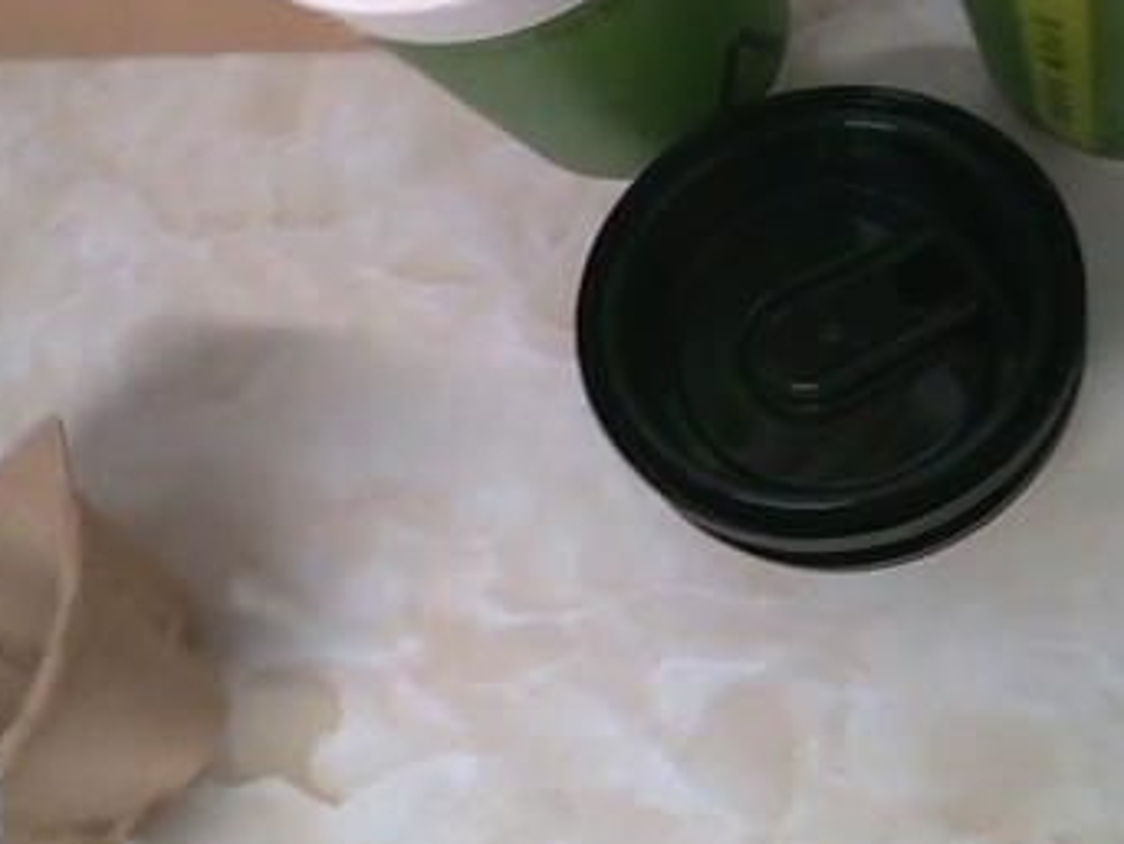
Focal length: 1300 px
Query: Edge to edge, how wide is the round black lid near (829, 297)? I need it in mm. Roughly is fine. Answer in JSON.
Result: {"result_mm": 87}
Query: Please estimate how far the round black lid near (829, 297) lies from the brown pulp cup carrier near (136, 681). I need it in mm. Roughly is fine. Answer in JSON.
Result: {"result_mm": 146}
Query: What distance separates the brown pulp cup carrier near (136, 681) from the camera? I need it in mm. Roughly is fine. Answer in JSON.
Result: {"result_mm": 235}
